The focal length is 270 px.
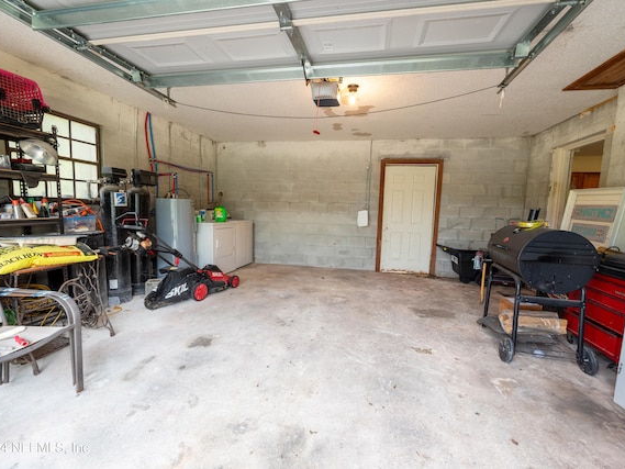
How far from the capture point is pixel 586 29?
172cm

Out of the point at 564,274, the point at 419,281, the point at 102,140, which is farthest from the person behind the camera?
the point at 419,281

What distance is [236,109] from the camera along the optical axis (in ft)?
11.4

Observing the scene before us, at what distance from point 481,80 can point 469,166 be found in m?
2.32

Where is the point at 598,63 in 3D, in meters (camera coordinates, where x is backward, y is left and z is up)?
(-2.09, -2.29, 1.37)

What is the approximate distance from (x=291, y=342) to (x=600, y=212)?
3.13 metres

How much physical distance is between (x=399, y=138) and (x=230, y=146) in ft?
10.6

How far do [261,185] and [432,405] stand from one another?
15.1ft

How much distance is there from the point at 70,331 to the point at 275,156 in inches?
167

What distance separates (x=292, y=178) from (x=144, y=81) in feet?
9.51

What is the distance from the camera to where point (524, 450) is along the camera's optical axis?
4.20 feet

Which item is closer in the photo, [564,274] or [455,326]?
[564,274]

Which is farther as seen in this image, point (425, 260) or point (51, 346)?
point (425, 260)

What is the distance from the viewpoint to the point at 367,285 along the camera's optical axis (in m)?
4.10

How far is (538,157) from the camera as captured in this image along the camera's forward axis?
3.99 meters

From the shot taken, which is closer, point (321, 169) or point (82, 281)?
point (82, 281)

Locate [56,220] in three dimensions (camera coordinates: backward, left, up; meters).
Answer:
(-2.52, 2.33, 0.13)

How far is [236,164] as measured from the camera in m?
5.39

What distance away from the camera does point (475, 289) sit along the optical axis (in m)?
3.98

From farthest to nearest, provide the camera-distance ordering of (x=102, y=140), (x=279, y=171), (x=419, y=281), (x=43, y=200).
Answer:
(x=279, y=171) > (x=419, y=281) > (x=102, y=140) > (x=43, y=200)

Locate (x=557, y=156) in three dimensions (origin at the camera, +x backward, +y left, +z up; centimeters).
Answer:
(-360, -337, 107)

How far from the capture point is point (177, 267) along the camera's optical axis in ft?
11.8

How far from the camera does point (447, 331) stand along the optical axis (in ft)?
8.45
